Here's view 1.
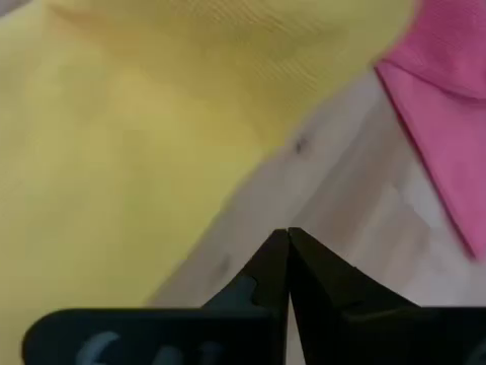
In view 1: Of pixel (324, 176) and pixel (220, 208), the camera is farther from pixel (324, 176).
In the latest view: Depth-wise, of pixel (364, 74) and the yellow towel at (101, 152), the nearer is the yellow towel at (101, 152).
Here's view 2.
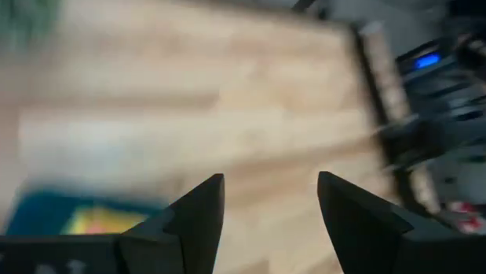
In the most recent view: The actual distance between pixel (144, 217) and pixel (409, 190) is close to 64.3 cm.
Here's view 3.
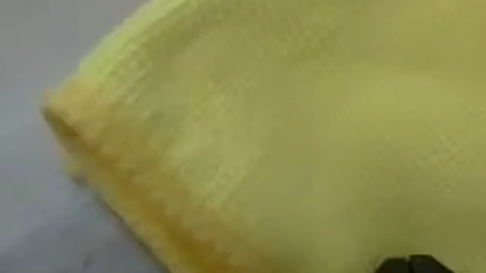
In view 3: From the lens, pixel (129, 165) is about 10.7 cm away.
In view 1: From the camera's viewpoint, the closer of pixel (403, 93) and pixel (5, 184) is pixel (5, 184).
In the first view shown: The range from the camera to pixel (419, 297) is 18.6 cm.
